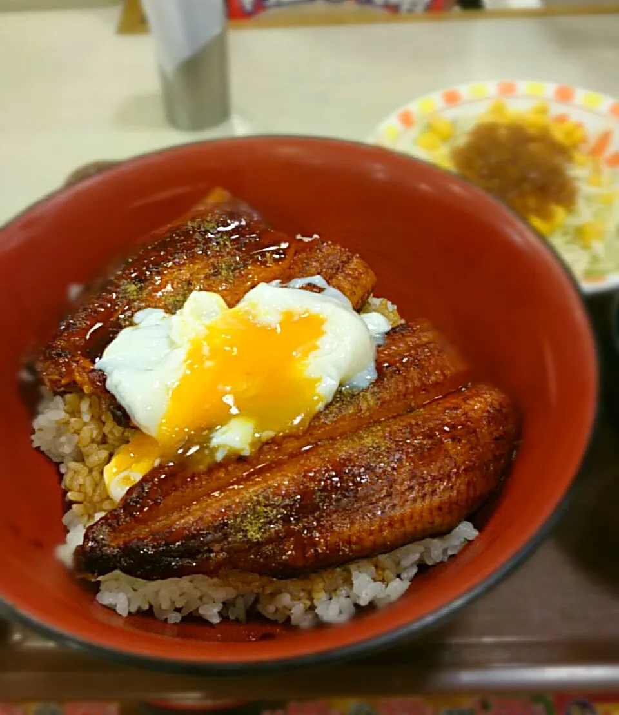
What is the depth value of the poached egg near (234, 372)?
roughly 27.0 cm

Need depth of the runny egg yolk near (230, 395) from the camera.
roughly 26.7 cm

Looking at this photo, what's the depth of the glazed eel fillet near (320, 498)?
roughly 25.8 cm

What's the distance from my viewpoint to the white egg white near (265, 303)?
roughly 28.4 cm

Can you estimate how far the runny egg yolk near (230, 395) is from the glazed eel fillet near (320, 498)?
roughly 3.7 cm

